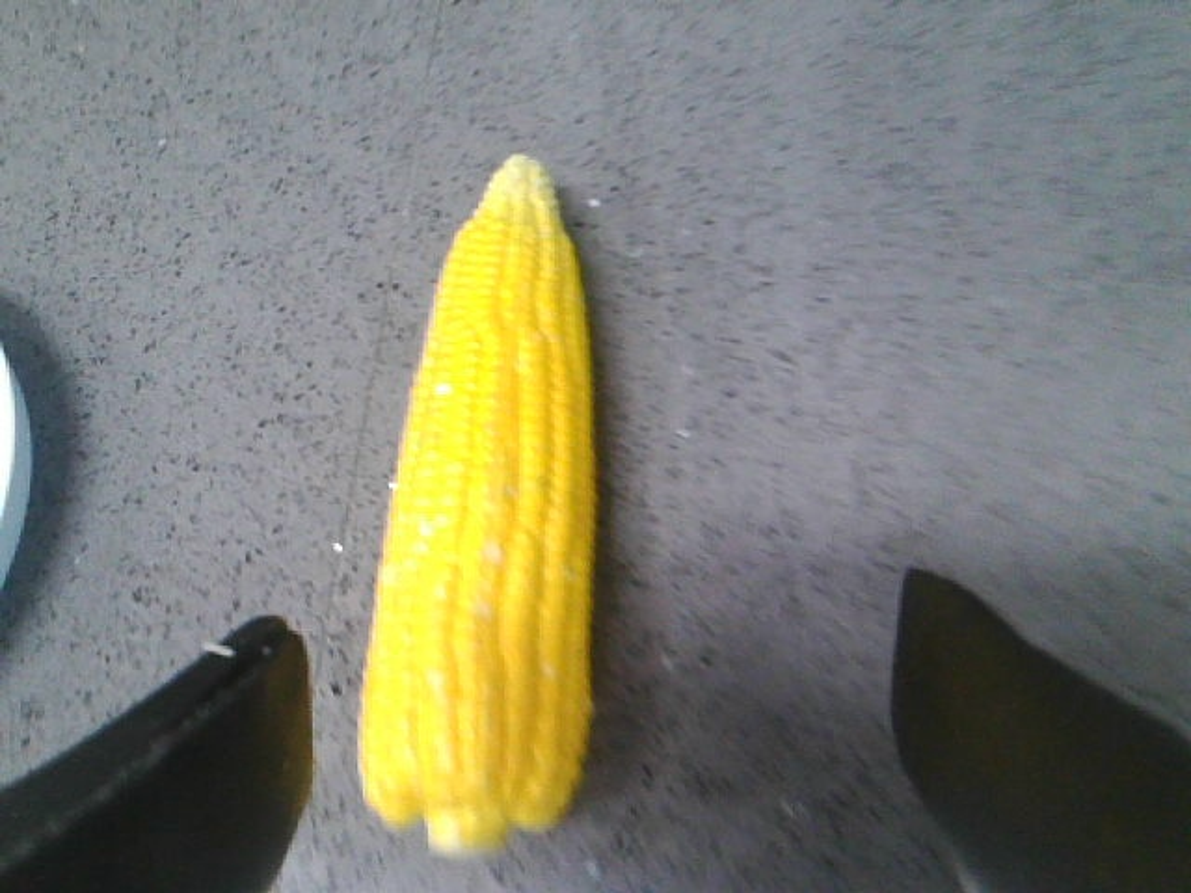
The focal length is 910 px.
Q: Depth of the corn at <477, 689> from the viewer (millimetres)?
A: 191
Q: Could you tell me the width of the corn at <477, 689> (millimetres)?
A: 48
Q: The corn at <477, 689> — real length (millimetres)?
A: 187
